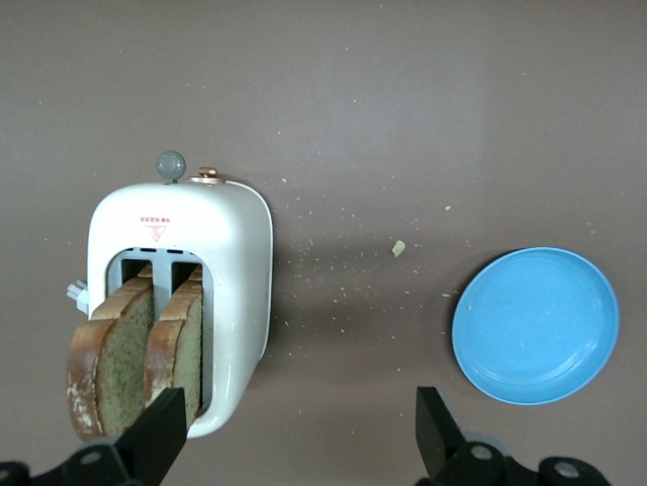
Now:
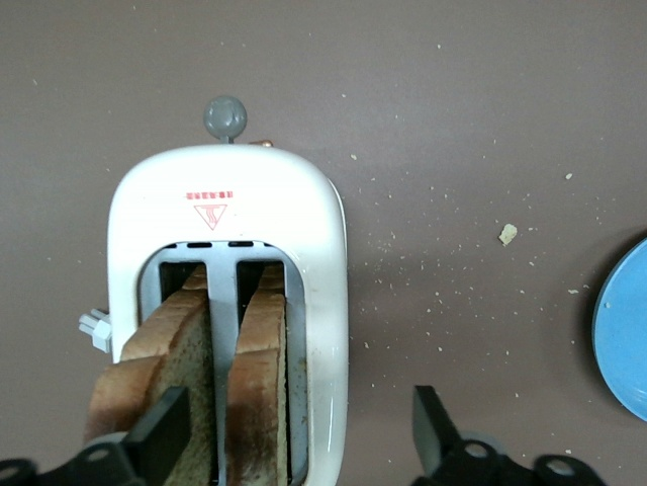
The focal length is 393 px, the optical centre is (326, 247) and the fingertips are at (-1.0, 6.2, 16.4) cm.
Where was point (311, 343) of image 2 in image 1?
[216, 318]
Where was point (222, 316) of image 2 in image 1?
[161, 296]
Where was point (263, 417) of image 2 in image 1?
[166, 356]
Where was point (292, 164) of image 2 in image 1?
[211, 203]
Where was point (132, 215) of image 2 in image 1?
[105, 227]
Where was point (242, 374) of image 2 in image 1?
[157, 332]
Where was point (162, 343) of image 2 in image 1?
[116, 311]
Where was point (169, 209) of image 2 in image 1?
[128, 225]
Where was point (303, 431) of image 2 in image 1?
[210, 374]
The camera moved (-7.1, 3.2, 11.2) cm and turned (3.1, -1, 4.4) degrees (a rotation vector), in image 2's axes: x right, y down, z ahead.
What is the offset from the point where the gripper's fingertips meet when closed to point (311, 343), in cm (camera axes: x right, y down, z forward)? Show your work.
In image 1: (216, 318)
Lens distortion: small
Without the rotation = (216, 318) rotated by (-3.1, 1, -4.4) degrees = (229, 348)
Disparity in x = 229 - 311 = -82 px
Pixels from centre = 229 - 326 = -97 px
Depth = (focal length × move right - pixels from centre × move ahead) / disparity = (393 × (-7.1) - (-97) × 11.2) / (-82) = (-2790.3 - (-1086.4)) / (-82) = -1703.9 / (-82) = 20.8 cm
Right of the camera = (x - centre x) × depth / focal length = (311 - 326) × 20.8 / 393 = -0.8 cm
Down from the camera = (y - centre y) × depth / focal length = (343 - 247) × 20.8 / 393 = 5.1 cm
From the fingertips = (right, down, depth) - fingertips = (-0.8, 5.1, 20.8) - (-1.0, 6.2, 16.4) = (0.2, -1.1, 4.4) cm
Would closing now pinch that exact spot? no
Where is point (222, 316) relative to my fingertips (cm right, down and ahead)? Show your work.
In image 1: (161, 296)
Lens distortion: small
Without the rotation = (161, 296) rotated by (-3.1, 1, -4.4) degrees = (173, 330)
Disparity in x = 173 - 222 = -49 px
Pixels from centre = 173 - 326 = -153 px
Depth = (focal length × move right - pixels from centre × move ahead) / disparity = (393 × (-7.1) - (-153) × 11.2) / (-49) = (-2790.3 - (-1713.6)) / (-49) = -1076.7 / (-49) = 22.0 cm
Right of the camera = (x - centre x) × depth / focal length = (222 - 326) × 22.0 / 393 = -5.8 cm
Down from the camera = (y - centre y) × depth / focal length = (316 - 247) × 22.0 / 393 = 3.9 cm
From the fingertips = (right, down, depth) - fingertips = (-5.8, 3.9, 22.0) - (-1.0, 6.2, 16.4) = (-4.8, -2.3, 5.6) cm
Would closing now pinch that exact spot? no
